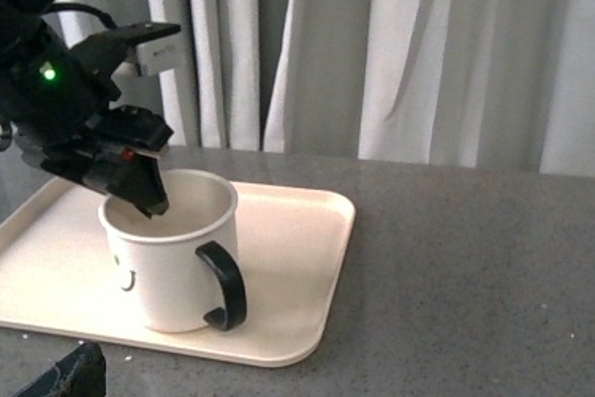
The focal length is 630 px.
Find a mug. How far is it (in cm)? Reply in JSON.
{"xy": [176, 258], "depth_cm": 40.5}
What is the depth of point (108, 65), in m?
0.368
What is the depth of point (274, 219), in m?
0.578
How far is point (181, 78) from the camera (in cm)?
66.5
